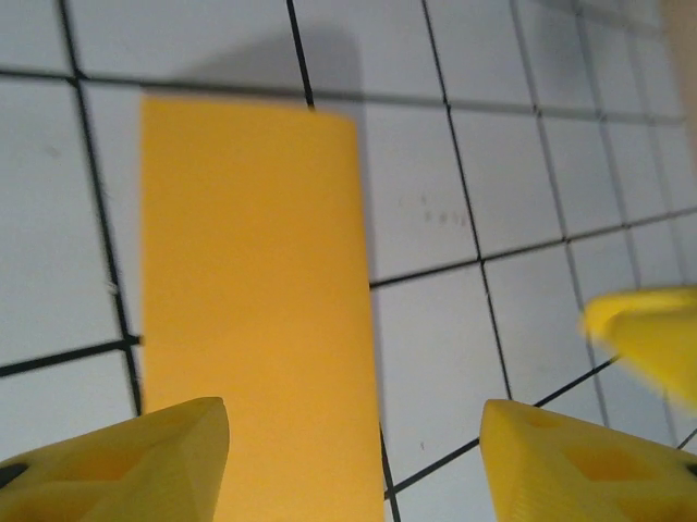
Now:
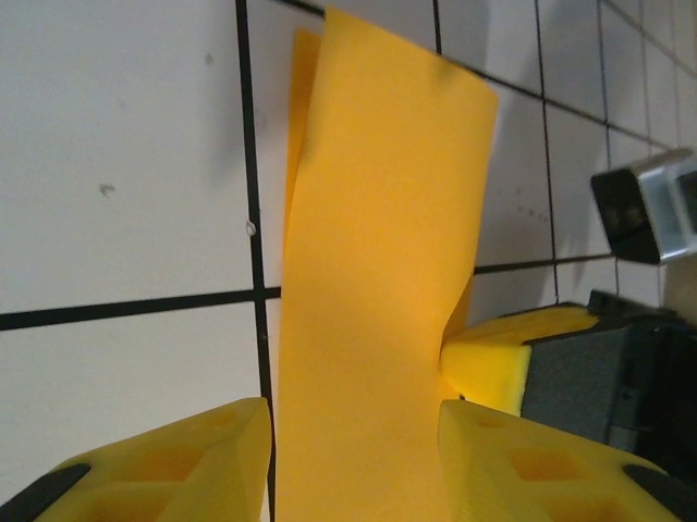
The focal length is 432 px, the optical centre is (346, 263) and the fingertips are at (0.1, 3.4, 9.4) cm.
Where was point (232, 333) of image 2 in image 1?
[101, 381]
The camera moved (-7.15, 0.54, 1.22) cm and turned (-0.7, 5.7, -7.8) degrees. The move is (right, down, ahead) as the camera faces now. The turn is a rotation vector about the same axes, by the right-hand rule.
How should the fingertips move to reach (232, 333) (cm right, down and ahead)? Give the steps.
Same point in image 1: (101, 381)
Lens distortion: small
With the camera's turn undone = (101, 381) rotated by (0.7, -5.7, 7.8) degrees = (27, 344)
Disparity in x = 27 - 232 = -205 px
Pixels from centre = 27 - 346 = -319 px
Depth = (focal length · move right - pixels from centre · move ahead) / disparity = (432 · (-7.15) - (-319) · 1.22) / (-205) = (-3088.8 - (-389.18)) / (-205) = -2699.62 / (-205) = 13.2 cm
Right of the camera = (x - centre x) · depth / focal length = (232 - 346) · 13.2 / 432 = -3.5 cm
Down from the camera = (y - centre y) · depth / focal length = (333 - 263) · 13.2 / 432 = 2.1 cm
Offset = (right, down, depth) - fingertips = (-3.5, 2.1, 13.2) - (0.1, 3.4, 9.4) = (-3.6, -1.3, 3.8) cm
Between the fingers? no
